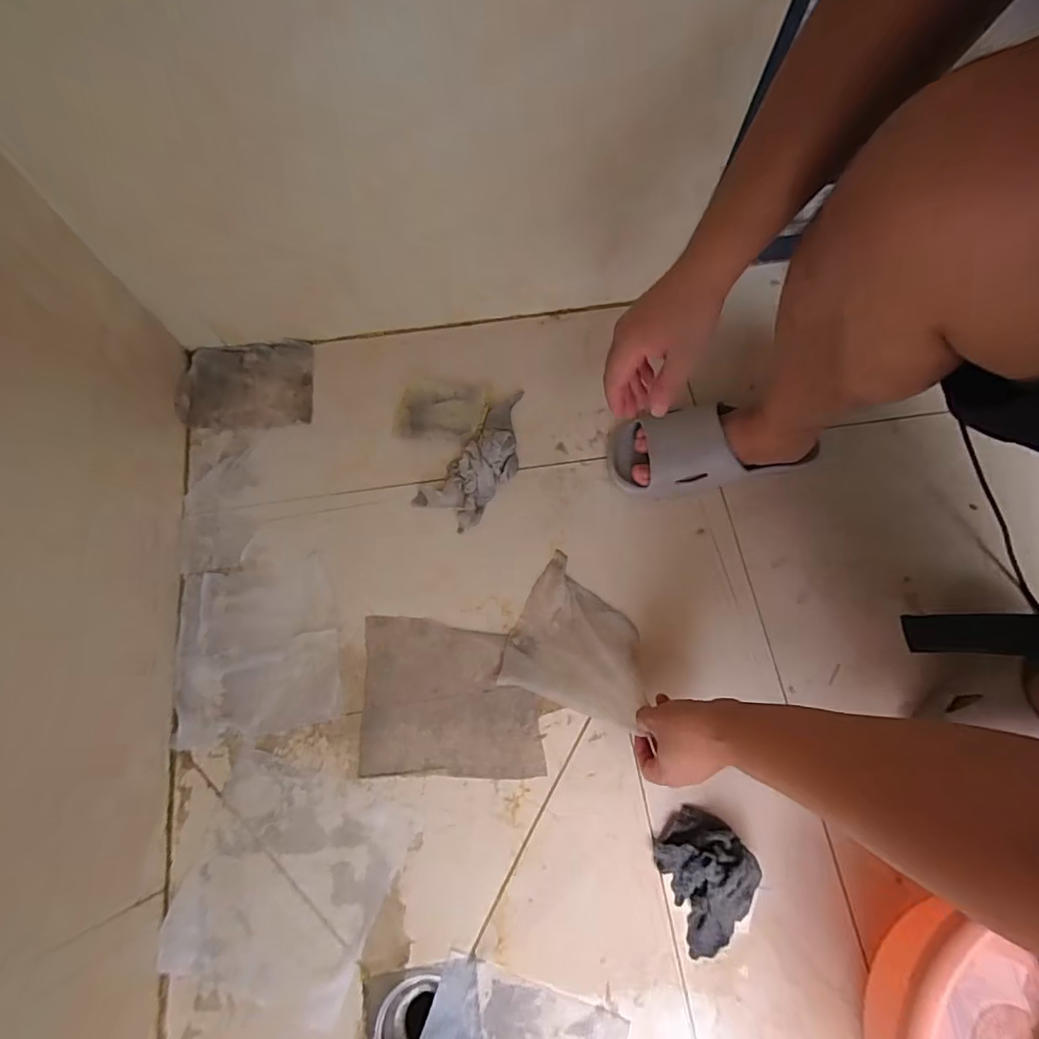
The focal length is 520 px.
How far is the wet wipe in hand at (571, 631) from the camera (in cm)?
55.5
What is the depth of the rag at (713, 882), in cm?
48.6
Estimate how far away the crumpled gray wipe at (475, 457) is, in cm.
62.8
